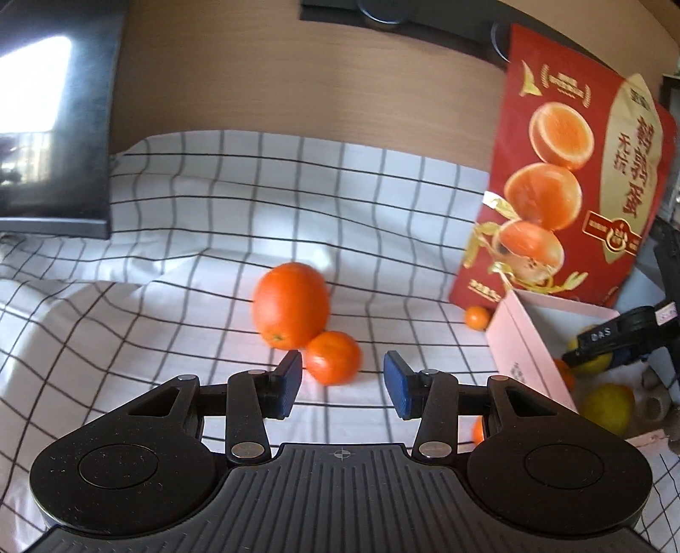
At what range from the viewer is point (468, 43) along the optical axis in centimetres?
26.5

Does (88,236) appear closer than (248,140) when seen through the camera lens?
Yes

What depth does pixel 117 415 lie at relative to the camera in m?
0.060

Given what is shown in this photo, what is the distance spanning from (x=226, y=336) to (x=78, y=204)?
7.57 inches

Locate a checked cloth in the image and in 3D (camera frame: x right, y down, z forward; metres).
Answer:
(212, 221), at (-0.139, -0.063, 0.320)

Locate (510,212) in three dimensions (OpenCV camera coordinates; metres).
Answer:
(0.184, -0.074, 0.305)

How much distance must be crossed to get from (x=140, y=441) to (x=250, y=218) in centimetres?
28.4

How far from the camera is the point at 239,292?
1.000 ft

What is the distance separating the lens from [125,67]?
25.7 centimetres

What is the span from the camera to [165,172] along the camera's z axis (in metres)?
0.313

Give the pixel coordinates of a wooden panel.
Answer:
(296, 76)

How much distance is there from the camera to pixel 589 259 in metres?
0.284

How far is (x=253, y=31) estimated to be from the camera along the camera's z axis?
10.33 inches

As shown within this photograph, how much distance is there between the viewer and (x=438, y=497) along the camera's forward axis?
0.151ft

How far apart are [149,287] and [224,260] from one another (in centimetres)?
8.5

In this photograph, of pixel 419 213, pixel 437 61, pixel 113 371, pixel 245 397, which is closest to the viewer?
pixel 245 397

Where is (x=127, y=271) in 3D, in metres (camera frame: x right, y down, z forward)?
(-0.232, -0.010, 0.289)

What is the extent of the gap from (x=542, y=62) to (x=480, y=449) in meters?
0.361

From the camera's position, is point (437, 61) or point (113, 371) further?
point (437, 61)
